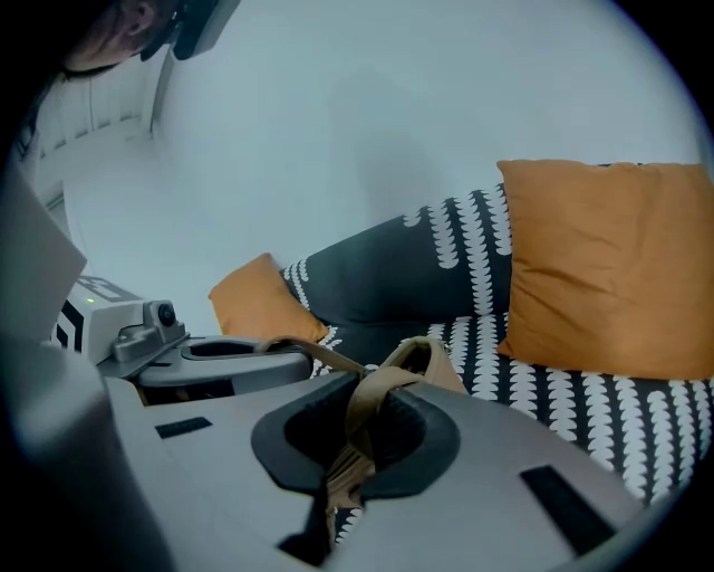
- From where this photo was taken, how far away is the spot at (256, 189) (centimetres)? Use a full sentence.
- The spot at (256, 189) appears at a camera distance of 64.9cm.
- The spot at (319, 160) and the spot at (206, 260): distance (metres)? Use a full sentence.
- Going straight from the spot at (319, 160) to the spot at (206, 260) covers 1.644m.
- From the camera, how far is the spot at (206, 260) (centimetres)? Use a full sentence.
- The spot at (206, 260) sits 134.6cm from the camera.
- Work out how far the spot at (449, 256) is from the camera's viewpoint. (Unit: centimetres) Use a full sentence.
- Seen from the camera, the spot at (449, 256) lies at a depth of 39.2cm.
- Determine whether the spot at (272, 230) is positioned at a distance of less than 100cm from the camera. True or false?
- True.
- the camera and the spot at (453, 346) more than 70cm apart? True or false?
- False.
